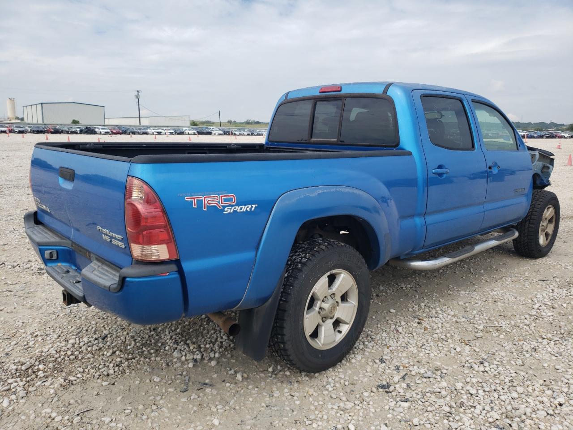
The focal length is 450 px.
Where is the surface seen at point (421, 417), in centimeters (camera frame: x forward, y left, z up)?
(257, -78, -117)

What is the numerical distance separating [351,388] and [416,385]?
422mm

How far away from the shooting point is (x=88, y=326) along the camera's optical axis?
3.56m

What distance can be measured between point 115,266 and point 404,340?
2.22 metres

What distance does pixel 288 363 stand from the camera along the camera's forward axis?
280 centimetres

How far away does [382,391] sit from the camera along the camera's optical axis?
281 centimetres

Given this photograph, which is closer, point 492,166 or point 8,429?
point 8,429

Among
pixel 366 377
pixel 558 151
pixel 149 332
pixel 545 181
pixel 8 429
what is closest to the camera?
pixel 8 429

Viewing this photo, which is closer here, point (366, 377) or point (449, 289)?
point (366, 377)

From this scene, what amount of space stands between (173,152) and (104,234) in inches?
91.9

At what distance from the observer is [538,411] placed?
8.56 ft

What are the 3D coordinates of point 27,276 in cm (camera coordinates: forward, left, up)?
(458, 266, -63)

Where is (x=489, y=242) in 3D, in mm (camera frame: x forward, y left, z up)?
(4430, -2025, -278)

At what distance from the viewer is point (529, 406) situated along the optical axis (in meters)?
2.66

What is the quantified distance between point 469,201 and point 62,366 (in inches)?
140

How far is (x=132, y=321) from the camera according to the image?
229cm

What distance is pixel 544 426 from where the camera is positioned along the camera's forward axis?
2.49m

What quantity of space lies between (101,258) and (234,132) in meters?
72.1

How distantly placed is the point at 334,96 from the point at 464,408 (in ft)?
9.02

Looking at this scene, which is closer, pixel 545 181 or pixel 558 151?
pixel 545 181

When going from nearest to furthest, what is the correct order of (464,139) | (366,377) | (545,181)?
(366,377) → (464,139) → (545,181)

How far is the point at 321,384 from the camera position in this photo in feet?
9.48

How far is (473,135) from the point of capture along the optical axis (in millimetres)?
4219
